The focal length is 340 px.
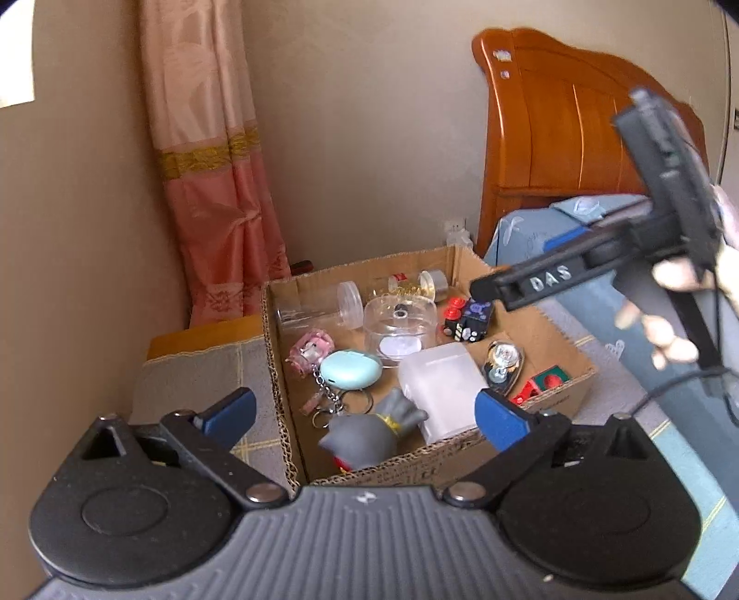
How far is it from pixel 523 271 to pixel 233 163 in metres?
0.612

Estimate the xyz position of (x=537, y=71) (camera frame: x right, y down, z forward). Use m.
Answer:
(0.548, -0.763, 0.802)

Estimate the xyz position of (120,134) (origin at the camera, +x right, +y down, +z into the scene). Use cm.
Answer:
(-41.7, -29.9, 41.6)

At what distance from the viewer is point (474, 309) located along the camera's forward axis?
0.358 metres

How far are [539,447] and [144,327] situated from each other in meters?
0.581

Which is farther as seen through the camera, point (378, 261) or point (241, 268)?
point (241, 268)

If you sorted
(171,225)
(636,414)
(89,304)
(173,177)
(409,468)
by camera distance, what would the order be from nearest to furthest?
(409,468), (636,414), (89,304), (173,177), (171,225)

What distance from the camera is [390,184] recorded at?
41.28 inches

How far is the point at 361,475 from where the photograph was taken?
185 millimetres

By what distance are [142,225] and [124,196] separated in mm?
86

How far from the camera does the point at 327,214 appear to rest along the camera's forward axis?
1.049m

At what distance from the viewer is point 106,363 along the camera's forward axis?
1.126 ft

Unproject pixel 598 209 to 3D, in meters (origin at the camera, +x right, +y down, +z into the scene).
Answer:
(0.703, -0.305, 0.836)

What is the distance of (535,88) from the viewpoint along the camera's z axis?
2.685ft

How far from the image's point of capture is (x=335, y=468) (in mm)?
248

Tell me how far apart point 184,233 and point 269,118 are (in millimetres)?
427

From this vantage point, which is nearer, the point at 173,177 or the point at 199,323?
the point at 173,177

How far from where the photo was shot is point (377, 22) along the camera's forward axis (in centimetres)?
73.4

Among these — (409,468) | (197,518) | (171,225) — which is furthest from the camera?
(171,225)

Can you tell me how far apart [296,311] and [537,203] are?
0.942 m

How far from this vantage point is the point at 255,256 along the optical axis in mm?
724

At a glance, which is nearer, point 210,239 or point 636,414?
point 636,414

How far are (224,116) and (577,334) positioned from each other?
0.680 metres
